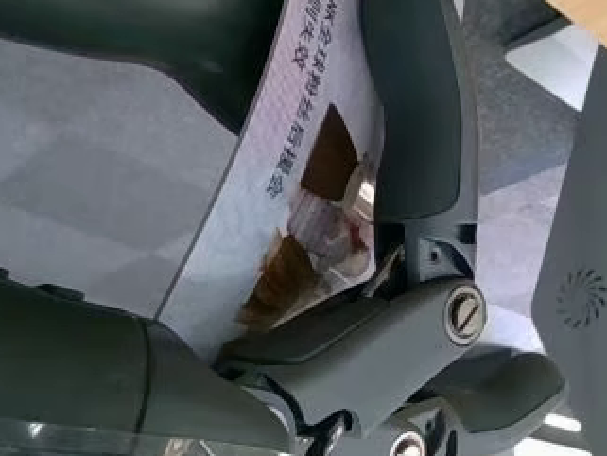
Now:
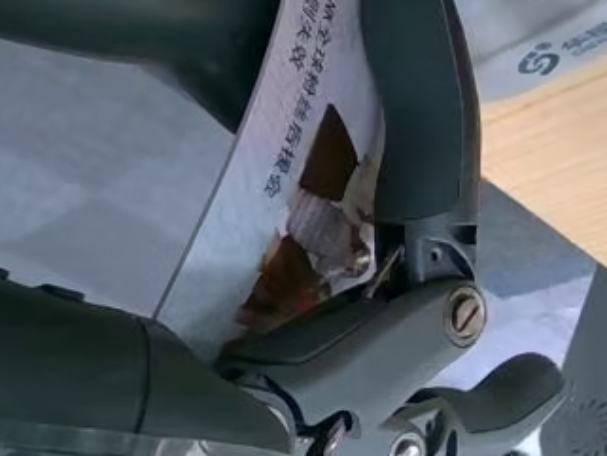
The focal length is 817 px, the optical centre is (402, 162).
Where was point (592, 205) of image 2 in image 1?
out of view
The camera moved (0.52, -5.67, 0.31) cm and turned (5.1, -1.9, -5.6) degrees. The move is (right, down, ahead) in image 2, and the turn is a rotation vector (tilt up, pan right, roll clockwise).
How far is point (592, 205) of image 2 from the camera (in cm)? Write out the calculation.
Match in image 1: out of view, so can't triangulate
Estimated depth ≈ 27.4 cm
